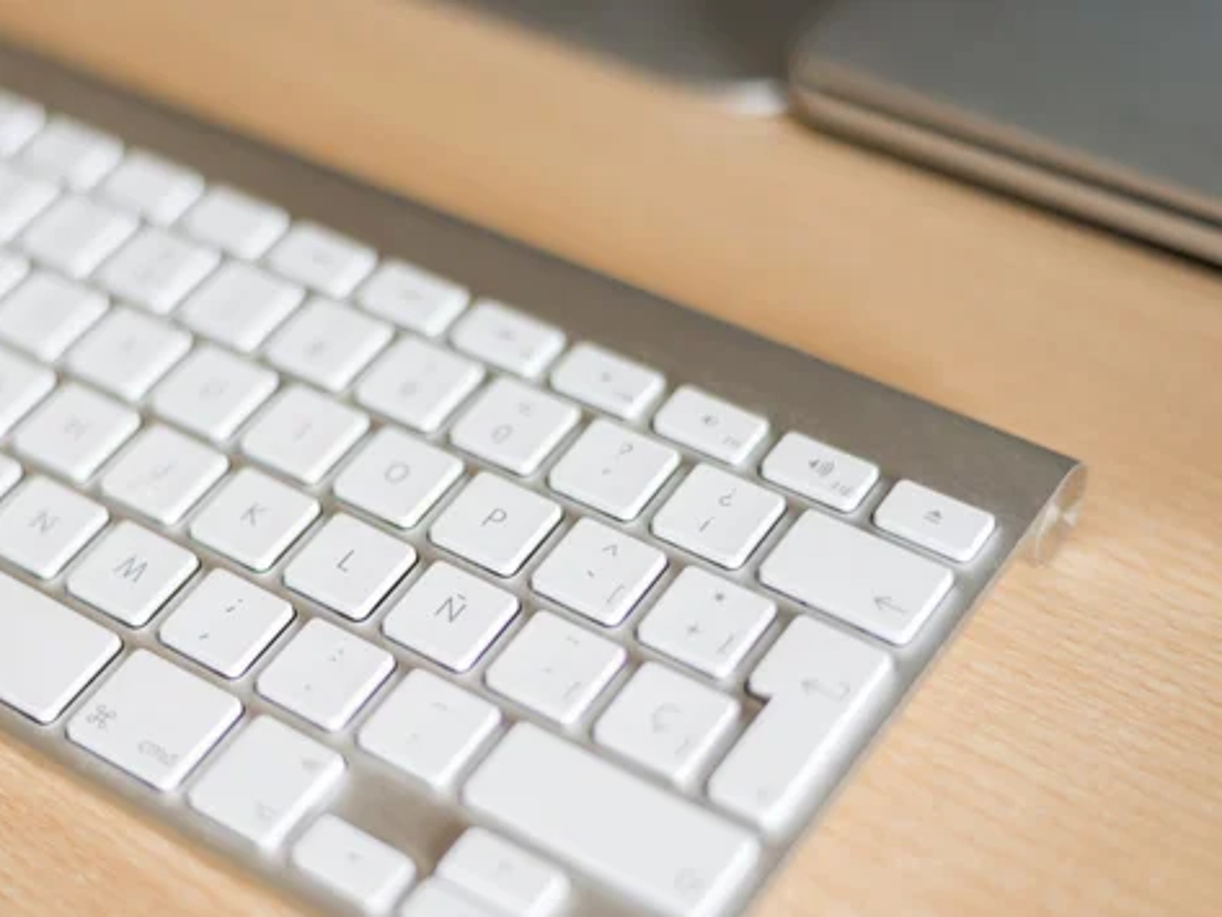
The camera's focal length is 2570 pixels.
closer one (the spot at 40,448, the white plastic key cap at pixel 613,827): the white plastic key cap at pixel 613,827
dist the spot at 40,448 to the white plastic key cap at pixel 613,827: 11cm
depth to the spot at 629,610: 35cm
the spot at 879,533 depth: 36cm
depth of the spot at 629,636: 35cm
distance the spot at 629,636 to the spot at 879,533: 4cm
